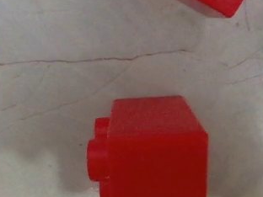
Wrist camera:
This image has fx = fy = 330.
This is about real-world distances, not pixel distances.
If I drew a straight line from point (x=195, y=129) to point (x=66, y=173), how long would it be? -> About 5.0 cm.
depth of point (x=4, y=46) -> About 8.8 cm.
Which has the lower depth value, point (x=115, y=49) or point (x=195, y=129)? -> Point (x=195, y=129).
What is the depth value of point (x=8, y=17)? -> About 8.6 cm.
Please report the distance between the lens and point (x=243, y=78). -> About 9.1 cm.
